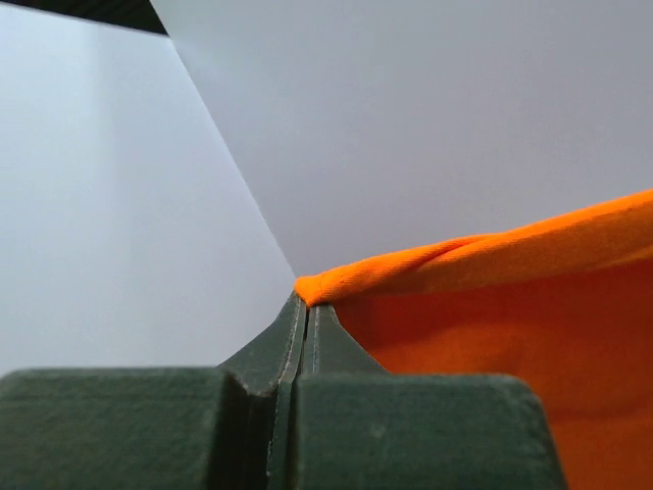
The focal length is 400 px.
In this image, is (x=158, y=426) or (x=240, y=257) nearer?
(x=158, y=426)

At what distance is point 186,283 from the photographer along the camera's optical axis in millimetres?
643

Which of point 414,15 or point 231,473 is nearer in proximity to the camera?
point 231,473

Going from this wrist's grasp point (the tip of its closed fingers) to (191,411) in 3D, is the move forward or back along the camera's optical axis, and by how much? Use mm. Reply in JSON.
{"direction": "back", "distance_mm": 116}

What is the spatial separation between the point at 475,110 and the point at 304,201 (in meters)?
0.373

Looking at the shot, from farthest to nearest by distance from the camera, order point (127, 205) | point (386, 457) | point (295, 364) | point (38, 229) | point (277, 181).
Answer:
point (277, 181) → point (127, 205) → point (38, 229) → point (295, 364) → point (386, 457)

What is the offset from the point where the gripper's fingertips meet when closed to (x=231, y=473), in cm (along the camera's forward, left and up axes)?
(-10.6, 0.4, -0.6)

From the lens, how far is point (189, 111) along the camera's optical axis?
2.656 ft

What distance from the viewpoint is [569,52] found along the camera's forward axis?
1.838 ft

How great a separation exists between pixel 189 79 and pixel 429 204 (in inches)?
22.59

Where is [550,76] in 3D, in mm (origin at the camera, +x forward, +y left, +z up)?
(581, -325, 255)

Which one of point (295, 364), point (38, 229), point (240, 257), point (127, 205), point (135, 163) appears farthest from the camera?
point (240, 257)

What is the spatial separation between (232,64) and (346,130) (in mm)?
278

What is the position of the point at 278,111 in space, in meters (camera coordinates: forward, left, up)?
(0.796, 0.102, 0.275)

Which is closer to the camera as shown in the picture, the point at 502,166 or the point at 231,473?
the point at 231,473

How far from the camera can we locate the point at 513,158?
2.107 feet

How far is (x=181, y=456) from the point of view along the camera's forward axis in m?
0.031

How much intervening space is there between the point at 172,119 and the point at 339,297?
0.750 m

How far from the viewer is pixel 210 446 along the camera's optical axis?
0.119 ft

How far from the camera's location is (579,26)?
1.786ft

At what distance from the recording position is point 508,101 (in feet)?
2.024

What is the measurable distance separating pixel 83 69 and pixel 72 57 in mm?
21

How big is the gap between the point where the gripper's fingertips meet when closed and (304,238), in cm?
73.0

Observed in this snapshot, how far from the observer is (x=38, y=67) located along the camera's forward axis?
57.7cm

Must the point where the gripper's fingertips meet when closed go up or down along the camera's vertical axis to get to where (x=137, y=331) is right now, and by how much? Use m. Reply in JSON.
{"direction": "down", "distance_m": 0.093}

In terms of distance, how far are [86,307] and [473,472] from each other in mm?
575

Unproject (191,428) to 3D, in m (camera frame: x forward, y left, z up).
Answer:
(0.033, 0.012, -0.015)
